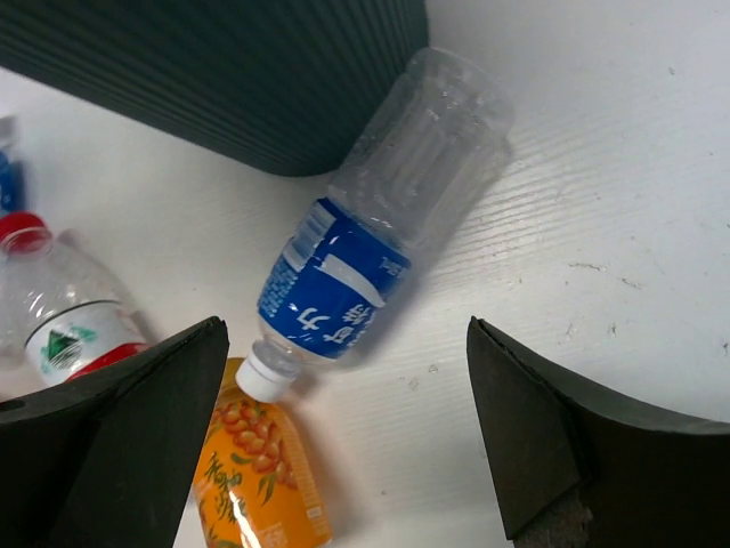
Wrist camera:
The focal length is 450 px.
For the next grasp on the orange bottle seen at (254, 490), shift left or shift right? Left.
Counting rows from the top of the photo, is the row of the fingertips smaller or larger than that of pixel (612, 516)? Smaller.
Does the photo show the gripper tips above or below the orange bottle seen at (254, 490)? Above.
